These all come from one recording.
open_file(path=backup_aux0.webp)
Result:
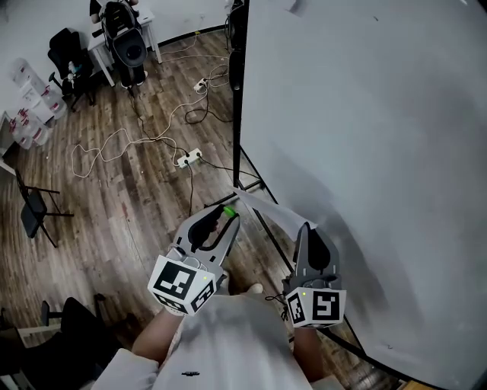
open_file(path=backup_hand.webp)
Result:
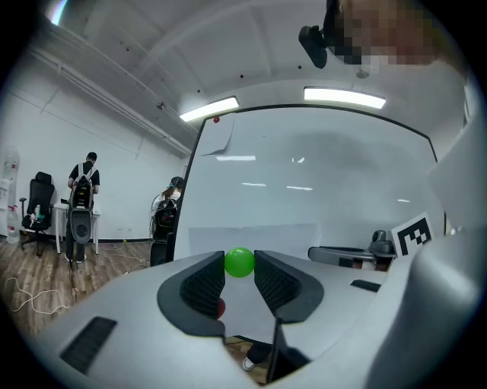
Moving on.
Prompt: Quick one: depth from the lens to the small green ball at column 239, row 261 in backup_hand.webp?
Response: 103 millimetres.

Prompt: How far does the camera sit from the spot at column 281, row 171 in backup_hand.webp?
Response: The spot at column 281, row 171 in backup_hand.webp sits about 351 millimetres away.

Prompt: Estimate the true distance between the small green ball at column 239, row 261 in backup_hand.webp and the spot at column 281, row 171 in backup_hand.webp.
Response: approx 310 millimetres

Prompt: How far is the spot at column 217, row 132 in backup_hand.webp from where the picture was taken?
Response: Somewhere near 469 millimetres.

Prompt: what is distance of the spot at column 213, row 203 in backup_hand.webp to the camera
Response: I'd estimate 403 millimetres.

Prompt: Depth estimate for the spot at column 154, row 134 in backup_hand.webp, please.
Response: It's about 2136 millimetres away.

